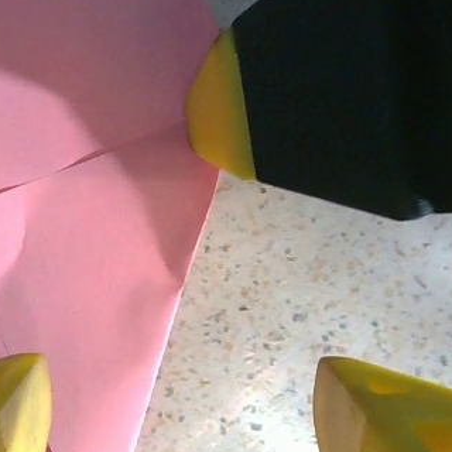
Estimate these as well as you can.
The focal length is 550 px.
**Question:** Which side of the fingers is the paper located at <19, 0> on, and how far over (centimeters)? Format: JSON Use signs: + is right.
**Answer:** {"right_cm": -5.1}

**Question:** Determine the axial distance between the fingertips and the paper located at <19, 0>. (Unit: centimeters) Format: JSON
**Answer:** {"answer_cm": 10.8}

